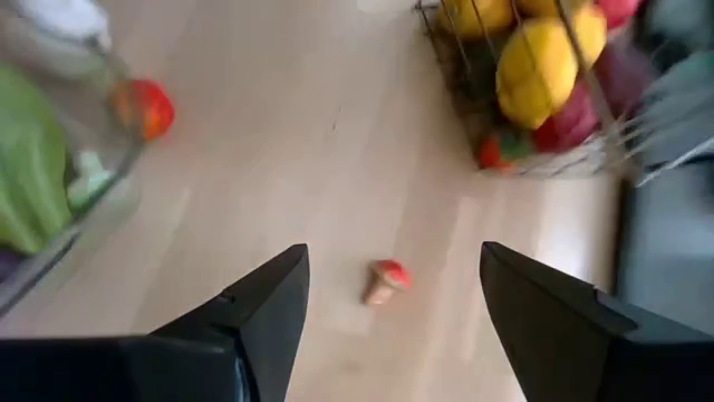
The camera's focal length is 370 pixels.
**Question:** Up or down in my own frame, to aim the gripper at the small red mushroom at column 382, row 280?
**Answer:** down

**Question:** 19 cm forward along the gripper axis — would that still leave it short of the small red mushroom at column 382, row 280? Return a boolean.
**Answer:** false

